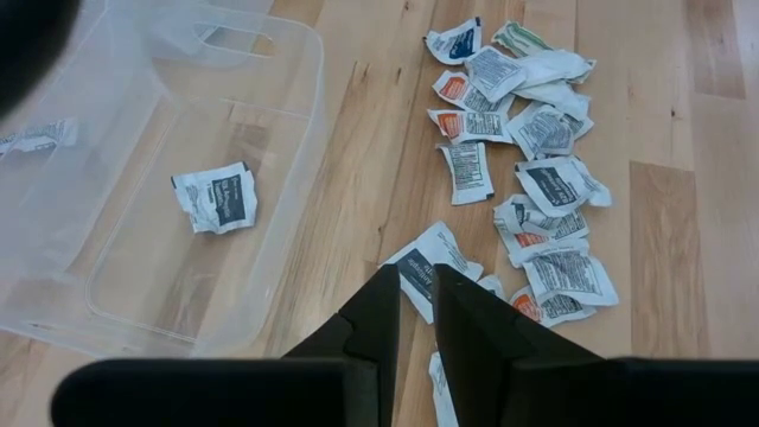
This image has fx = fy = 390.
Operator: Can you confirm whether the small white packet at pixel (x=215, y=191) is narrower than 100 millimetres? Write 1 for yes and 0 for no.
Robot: 1
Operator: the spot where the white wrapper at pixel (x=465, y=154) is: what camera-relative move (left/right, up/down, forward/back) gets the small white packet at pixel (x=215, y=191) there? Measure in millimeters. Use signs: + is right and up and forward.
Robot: 175, 27, 12
